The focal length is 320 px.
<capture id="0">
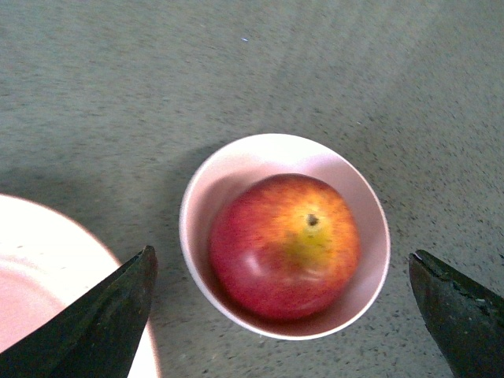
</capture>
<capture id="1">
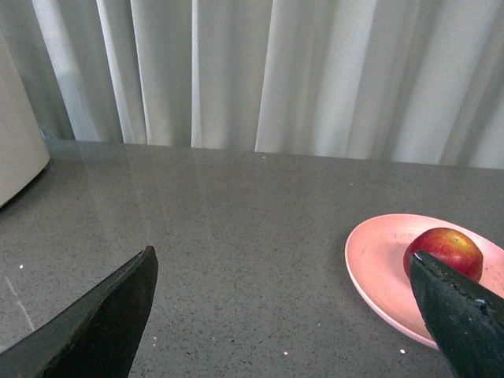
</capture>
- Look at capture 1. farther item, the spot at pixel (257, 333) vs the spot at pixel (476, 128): spot at pixel (476, 128)
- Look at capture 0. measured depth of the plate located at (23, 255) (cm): 17.2
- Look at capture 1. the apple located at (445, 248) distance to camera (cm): 36.0
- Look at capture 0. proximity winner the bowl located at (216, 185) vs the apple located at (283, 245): apple
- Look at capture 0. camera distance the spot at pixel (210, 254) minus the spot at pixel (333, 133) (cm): -9.6
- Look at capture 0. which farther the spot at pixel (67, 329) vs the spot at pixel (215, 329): spot at pixel (215, 329)
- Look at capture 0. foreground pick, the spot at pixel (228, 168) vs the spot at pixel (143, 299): spot at pixel (143, 299)
